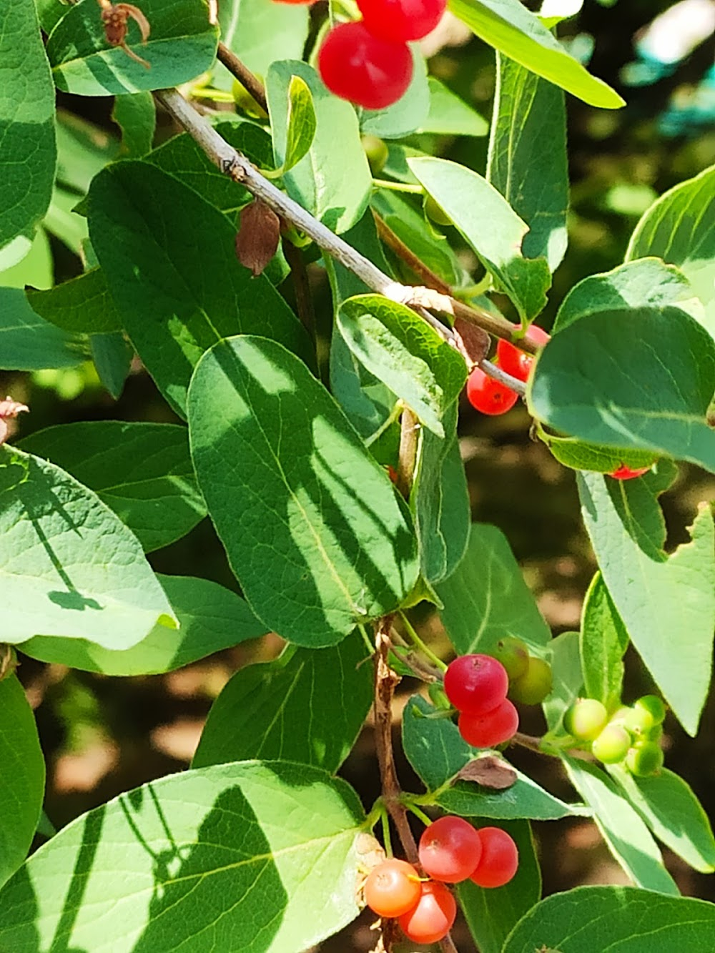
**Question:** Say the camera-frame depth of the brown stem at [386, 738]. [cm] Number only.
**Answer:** 21.9

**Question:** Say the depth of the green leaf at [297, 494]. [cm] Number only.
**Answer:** 20.4

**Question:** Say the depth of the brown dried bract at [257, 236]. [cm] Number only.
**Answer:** 20.5

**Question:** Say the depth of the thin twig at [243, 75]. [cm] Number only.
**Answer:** 22.3

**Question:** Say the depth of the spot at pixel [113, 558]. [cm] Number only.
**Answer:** 18.1

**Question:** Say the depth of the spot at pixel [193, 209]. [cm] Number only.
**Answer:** 20.9

